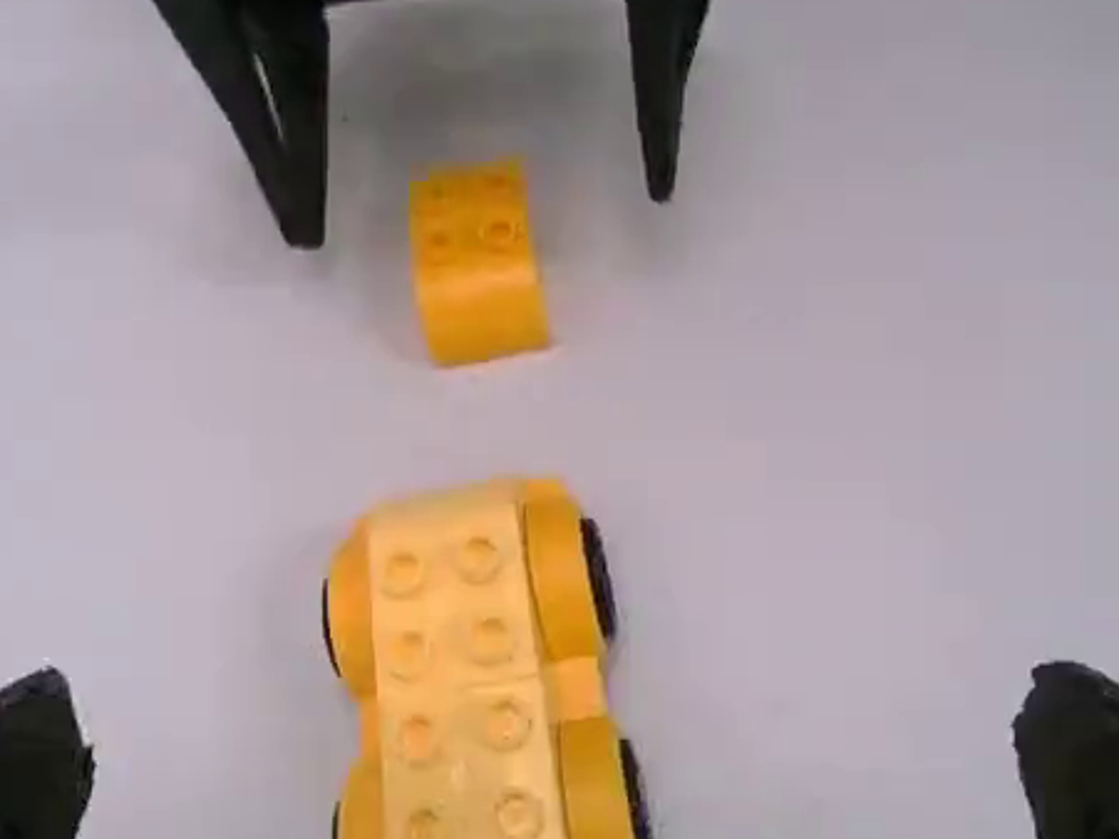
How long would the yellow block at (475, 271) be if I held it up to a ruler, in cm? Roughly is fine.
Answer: 5 centimetres.
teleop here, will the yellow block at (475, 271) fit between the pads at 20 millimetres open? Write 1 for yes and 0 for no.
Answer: 0
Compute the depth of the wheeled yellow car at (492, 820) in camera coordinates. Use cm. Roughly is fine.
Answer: 17 centimetres.
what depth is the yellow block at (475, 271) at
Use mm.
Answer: 249 millimetres.
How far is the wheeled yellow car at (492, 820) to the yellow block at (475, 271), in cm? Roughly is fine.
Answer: 13 centimetres.
